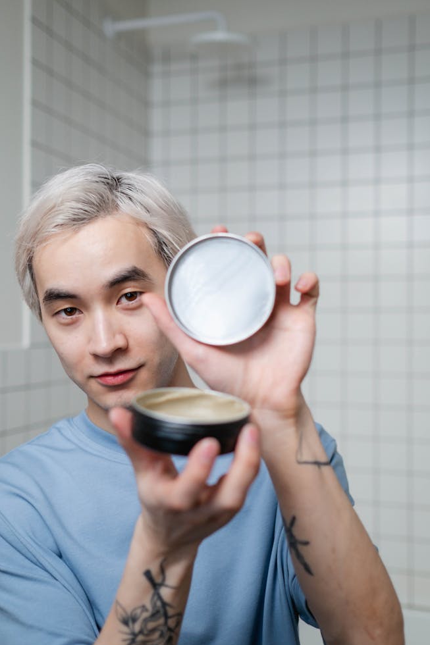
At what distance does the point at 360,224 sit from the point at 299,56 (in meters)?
0.75

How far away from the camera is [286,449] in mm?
803

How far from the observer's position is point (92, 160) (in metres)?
2.62

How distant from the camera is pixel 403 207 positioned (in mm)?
2833

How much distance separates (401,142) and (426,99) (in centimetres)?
19

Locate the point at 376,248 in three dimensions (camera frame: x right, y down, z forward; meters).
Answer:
(0.66, -0.30, 2.86)

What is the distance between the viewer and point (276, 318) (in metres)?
0.83

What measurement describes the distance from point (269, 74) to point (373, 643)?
259 cm

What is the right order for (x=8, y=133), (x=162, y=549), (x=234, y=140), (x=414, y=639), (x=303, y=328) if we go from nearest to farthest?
(x=162, y=549), (x=303, y=328), (x=8, y=133), (x=414, y=639), (x=234, y=140)

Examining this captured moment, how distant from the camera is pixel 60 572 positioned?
95 cm

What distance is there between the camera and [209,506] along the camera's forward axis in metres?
0.62

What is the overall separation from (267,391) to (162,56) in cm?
265

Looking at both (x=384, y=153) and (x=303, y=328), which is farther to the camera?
(x=384, y=153)

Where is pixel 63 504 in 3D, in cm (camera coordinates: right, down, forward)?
(-22, 26, 101)

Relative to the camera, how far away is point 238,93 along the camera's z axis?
3016 mm

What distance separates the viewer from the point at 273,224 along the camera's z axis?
2.98 m

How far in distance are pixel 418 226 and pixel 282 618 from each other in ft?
6.93

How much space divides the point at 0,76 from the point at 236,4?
129 centimetres

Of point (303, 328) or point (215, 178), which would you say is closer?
point (303, 328)

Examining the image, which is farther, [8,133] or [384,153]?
[384,153]

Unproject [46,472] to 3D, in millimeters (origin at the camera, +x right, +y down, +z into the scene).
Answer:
(-254, 226, 1049)

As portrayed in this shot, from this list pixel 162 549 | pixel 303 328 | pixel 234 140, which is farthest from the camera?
pixel 234 140

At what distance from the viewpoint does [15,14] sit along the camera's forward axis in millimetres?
2199
